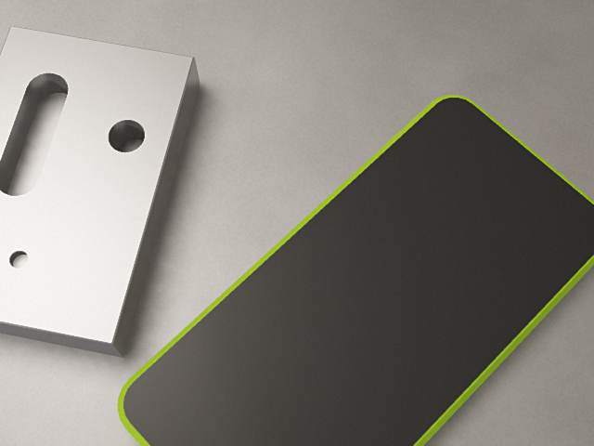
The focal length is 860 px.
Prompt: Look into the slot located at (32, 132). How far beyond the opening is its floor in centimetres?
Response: 1.2 centimeters

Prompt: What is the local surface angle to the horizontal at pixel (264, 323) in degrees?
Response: 0 deg

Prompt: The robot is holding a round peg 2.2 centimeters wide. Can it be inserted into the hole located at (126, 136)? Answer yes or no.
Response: no

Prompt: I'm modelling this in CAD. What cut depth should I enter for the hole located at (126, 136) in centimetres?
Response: 1.3 centimeters

